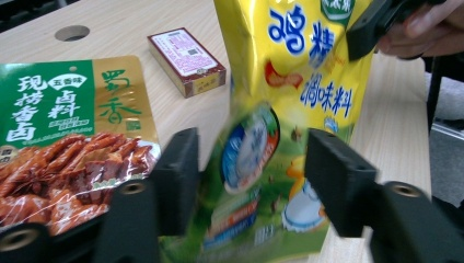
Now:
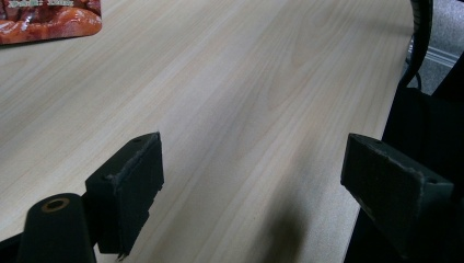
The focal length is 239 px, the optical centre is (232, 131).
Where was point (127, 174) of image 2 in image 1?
on the gripper
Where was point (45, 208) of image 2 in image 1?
on the gripper
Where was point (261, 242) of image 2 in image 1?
out of view
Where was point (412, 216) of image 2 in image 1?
on the gripper
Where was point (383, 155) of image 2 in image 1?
on the gripper
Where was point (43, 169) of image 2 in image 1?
out of view
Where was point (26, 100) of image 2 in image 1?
out of view
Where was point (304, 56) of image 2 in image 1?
hidden
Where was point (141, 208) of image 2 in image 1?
on the gripper
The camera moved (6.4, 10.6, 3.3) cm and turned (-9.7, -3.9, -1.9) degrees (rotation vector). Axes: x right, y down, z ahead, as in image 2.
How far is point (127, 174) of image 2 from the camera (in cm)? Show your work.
In image 1: it moves with the camera, so can't triangulate
Depth by eye ≈ 6.7 cm
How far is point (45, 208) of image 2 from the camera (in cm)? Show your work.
In image 1: it moves with the camera, so can't triangulate
Depth by eye ≈ 5.9 cm
